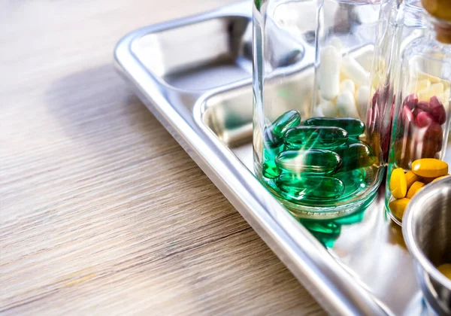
### How far off is the green gel capsule at pixel (310, 186) from whoever took this picture? (in m)
0.325

### Of the white capsule at pixel (329, 72) and the tray compartment at pixel (199, 52), which is a longer way from the camera?
tray compartment

### Straight-line distance, the tray compartment at pixel (199, 52) to the green gel capsule at pixel (310, 186)? (in m)
0.158

